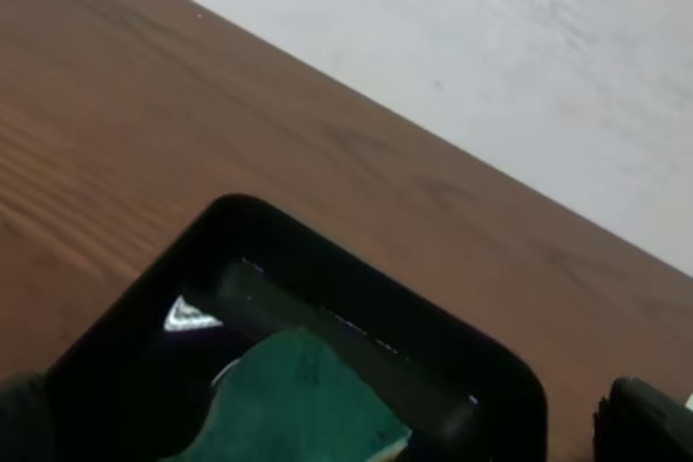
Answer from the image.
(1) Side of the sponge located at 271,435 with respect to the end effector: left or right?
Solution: left
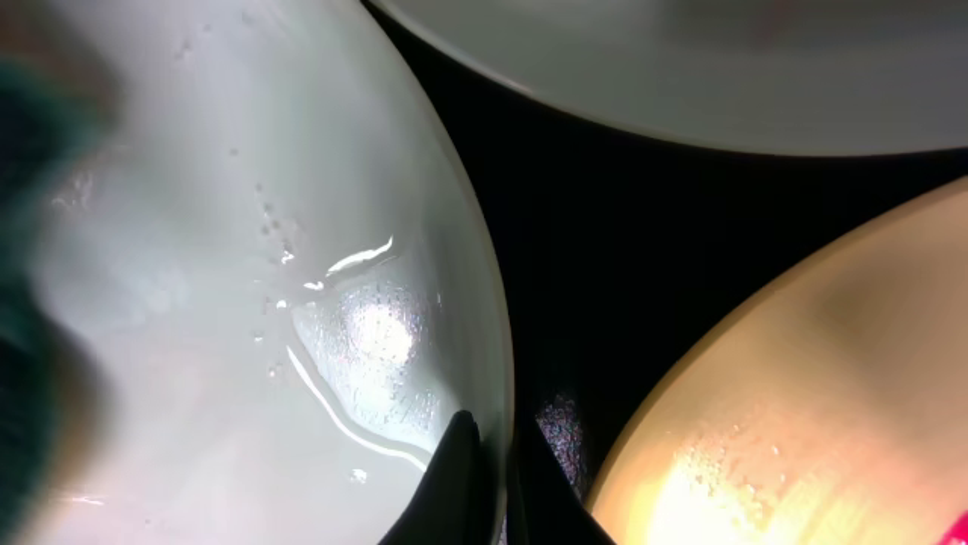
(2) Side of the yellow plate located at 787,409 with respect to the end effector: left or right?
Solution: right
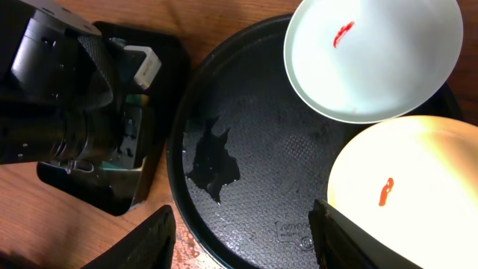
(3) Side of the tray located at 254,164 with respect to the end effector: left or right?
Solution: right
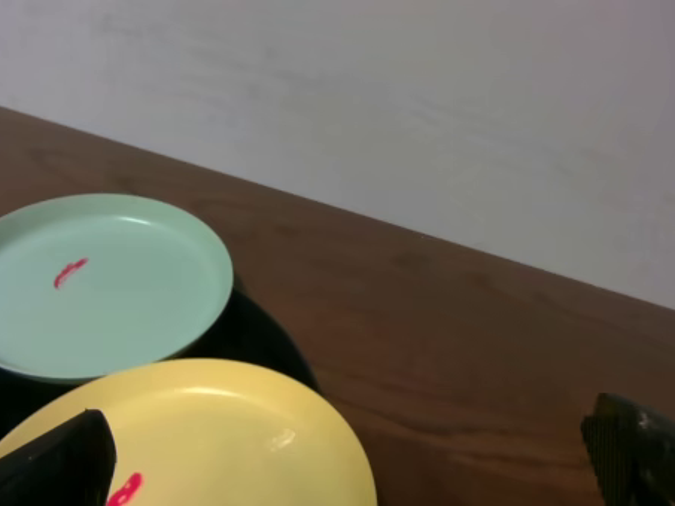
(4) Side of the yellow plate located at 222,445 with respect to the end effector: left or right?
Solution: left
